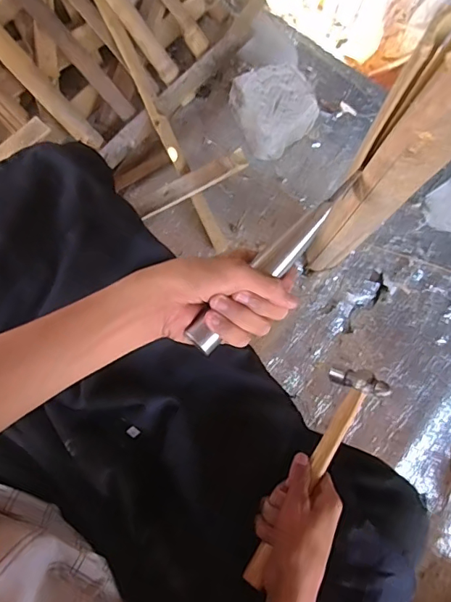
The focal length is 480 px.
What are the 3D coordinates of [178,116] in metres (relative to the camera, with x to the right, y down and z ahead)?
(-0.082, -0.319, 0.830)

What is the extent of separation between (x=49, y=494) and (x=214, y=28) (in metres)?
0.83

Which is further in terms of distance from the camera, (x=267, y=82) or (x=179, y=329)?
(x=267, y=82)

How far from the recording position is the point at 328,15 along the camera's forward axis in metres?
1.66

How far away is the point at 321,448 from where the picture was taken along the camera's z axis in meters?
0.55

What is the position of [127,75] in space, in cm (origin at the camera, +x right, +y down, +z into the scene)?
(-16.0, -36.9, 78.8)

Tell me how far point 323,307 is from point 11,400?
511 mm

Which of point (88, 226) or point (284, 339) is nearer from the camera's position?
point (88, 226)

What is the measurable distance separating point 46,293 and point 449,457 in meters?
0.61

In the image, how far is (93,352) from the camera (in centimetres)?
41.1

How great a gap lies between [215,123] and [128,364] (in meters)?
0.49

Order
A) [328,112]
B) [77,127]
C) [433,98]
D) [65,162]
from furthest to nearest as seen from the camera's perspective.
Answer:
[328,112], [77,127], [65,162], [433,98]

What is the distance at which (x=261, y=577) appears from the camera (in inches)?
19.02

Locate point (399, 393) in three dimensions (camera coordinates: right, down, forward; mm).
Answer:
(263, 140, 727)

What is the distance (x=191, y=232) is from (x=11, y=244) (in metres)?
0.33

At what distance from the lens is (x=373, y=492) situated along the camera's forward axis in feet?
1.76

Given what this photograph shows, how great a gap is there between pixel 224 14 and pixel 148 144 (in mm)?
314

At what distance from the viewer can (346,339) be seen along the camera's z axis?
75.9cm

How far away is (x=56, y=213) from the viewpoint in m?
0.52

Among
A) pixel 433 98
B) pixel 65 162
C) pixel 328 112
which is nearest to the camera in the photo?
pixel 433 98

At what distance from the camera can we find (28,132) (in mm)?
706

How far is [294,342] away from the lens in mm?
751

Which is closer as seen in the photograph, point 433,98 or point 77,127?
point 433,98
